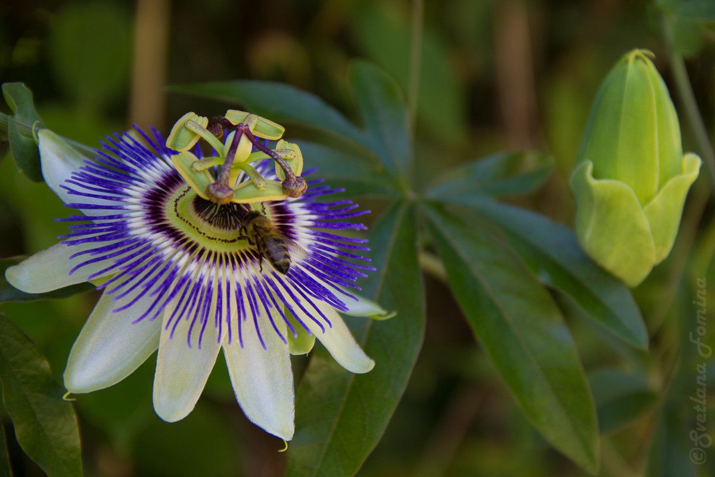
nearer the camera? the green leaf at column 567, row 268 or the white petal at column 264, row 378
The white petal.
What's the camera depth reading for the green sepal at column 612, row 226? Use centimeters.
Roughly 20.8 centimeters.
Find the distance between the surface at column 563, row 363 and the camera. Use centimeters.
Roughly 20.4 centimeters.
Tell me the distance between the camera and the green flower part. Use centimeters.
Roughly 20.3 centimeters.
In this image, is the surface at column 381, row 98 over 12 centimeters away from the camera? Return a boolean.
True
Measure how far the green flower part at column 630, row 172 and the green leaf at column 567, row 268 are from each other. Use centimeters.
Roughly 2.4 centimeters.
